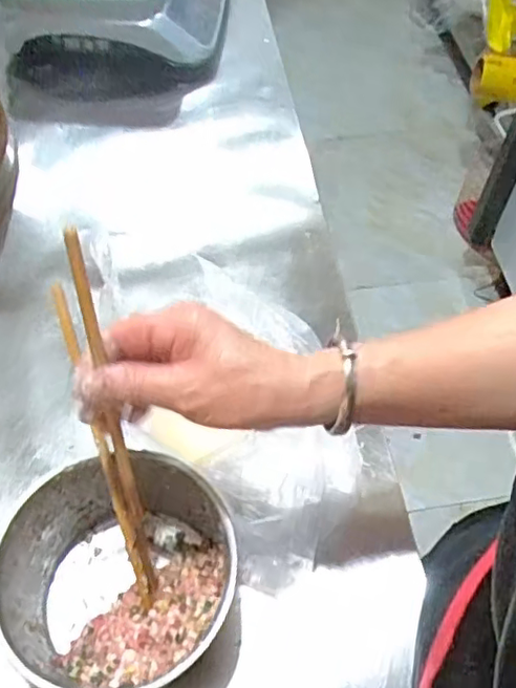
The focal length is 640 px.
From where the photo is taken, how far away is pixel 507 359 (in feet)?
1.148

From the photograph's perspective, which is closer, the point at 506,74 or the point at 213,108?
the point at 213,108

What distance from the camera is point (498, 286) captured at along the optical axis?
5.605 ft

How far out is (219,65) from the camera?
33.38 inches

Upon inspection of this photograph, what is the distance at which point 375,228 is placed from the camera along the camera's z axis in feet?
6.022

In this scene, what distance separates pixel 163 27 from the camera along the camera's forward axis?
770 mm

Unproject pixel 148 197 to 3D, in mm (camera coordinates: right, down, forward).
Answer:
(-143, -191, 837)

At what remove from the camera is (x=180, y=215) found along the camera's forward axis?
0.855 metres

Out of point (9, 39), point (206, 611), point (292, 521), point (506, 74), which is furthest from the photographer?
point (506, 74)

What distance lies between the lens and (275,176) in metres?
0.845

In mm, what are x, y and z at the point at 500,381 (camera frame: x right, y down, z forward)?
(134, 21, 352)

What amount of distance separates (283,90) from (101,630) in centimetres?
68.2

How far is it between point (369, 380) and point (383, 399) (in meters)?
0.014

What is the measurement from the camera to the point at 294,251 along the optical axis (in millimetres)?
636

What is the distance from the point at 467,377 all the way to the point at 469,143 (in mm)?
2060

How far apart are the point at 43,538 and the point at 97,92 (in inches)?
23.65

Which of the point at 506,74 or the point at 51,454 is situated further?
the point at 506,74

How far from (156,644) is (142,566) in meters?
0.052

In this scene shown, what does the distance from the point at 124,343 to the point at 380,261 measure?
4.668 ft

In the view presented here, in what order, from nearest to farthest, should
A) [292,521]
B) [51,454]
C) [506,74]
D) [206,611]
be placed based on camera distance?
[206,611] → [292,521] → [51,454] → [506,74]

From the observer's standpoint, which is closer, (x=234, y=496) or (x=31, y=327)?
(x=234, y=496)

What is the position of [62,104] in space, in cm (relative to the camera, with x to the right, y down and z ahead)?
(-25.6, -31.3, 83.8)

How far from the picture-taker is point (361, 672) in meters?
0.469
